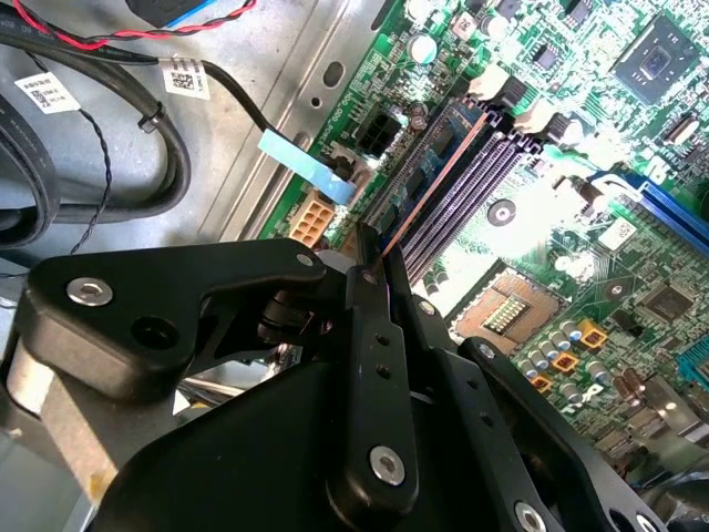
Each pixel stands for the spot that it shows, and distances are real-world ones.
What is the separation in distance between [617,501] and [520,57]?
0.442 ft

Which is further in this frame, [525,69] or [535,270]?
[535,270]

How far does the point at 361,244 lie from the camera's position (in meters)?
0.151

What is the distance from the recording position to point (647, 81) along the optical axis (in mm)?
156

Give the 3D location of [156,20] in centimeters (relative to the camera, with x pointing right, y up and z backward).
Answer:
(-5.2, 6.5, -11.5)

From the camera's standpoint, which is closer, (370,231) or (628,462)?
(370,231)

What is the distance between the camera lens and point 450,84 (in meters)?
0.153

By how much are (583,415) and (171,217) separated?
24.8 cm

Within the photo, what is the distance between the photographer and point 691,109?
16.3 cm

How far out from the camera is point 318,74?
0.524 feet

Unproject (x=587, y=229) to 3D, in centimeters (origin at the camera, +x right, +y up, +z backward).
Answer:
(10.1, 1.5, -18.8)

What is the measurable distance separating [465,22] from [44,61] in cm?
13.9

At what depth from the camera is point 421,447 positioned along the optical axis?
7.8cm

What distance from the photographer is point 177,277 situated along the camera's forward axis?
0.272 feet

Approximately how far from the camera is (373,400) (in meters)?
0.074

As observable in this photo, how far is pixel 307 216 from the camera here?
0.166 metres

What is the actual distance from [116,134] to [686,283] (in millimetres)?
261

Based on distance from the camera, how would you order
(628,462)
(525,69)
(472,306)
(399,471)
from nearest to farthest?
(399,471) < (525,69) < (472,306) < (628,462)

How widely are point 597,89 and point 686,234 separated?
7.6 centimetres

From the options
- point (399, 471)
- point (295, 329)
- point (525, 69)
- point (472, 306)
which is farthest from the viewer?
point (472, 306)

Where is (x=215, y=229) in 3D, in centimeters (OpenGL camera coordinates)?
(-6.1, 1.5, -19.2)

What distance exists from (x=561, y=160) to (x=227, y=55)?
13.2 centimetres

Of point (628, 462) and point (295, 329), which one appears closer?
point (295, 329)
